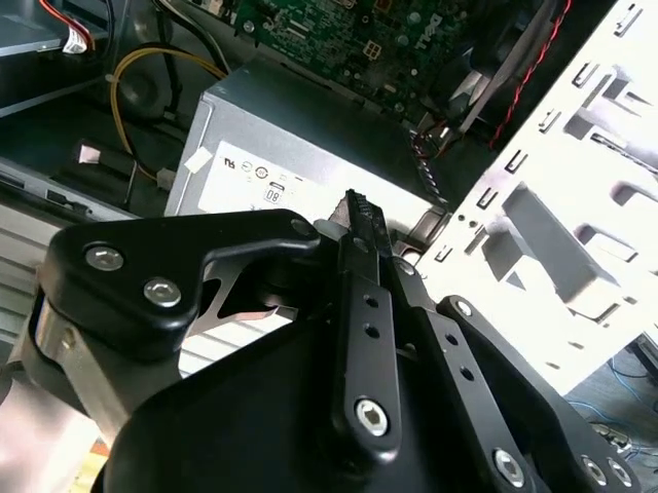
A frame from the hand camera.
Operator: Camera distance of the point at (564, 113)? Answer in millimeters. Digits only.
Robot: 178
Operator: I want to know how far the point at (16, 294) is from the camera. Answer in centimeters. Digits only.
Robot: 50.4
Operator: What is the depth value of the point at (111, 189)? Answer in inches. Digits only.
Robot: 8.8
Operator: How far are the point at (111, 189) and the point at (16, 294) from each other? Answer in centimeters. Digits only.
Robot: 40.0
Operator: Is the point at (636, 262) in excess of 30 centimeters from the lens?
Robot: yes
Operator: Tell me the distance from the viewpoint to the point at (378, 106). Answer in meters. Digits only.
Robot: 0.336
